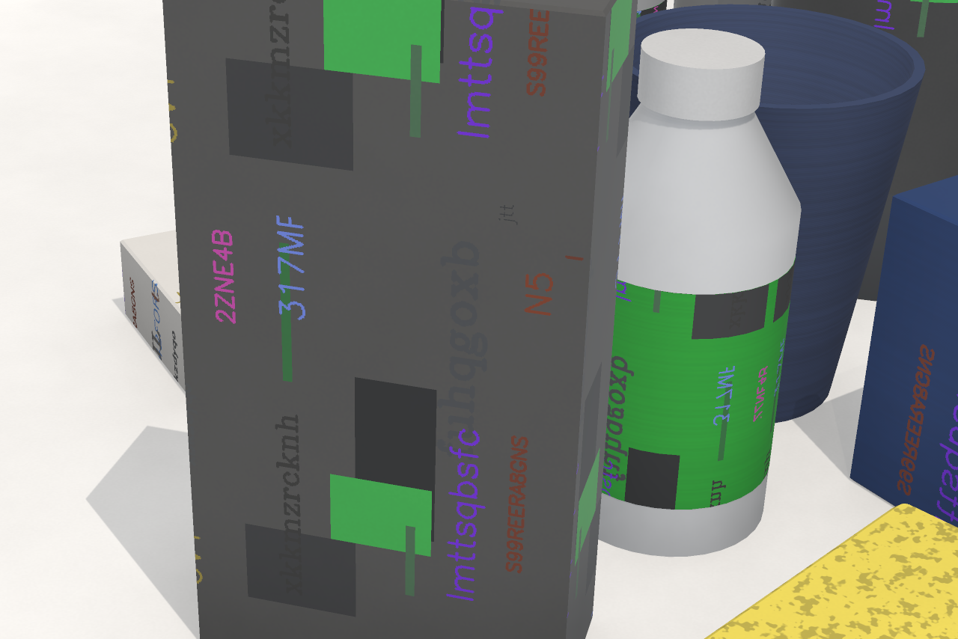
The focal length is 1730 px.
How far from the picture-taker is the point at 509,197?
0.34 m

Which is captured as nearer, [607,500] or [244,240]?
[244,240]

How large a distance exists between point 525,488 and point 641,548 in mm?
91

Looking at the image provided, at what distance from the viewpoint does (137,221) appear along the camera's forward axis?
0.63 metres

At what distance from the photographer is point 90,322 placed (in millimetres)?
562

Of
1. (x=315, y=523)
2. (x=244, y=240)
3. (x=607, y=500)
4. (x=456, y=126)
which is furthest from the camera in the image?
(x=607, y=500)

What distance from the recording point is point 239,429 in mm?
387

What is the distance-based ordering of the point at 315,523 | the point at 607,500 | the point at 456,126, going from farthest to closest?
1. the point at 607,500
2. the point at 315,523
3. the point at 456,126

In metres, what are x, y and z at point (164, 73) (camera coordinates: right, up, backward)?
(-0.140, 0.109, -0.770)

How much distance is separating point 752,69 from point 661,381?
8.0 centimetres

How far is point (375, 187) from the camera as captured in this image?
0.35 metres

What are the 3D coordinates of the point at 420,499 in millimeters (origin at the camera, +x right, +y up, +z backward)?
(-13, -40, -383)

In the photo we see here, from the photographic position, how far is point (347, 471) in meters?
0.38

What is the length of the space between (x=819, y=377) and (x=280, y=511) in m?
0.19

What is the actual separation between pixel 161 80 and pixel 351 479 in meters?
0.42

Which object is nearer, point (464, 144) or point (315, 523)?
point (464, 144)

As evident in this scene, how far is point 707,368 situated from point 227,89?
0.15 m

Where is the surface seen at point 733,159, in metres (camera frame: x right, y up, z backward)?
(0.061, 0.039, -0.416)

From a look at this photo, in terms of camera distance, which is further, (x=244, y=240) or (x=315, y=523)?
(x=315, y=523)

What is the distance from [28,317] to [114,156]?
0.451 feet

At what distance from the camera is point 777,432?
51.4 cm

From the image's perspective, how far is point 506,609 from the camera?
0.39 m

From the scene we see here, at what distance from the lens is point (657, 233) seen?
416 mm
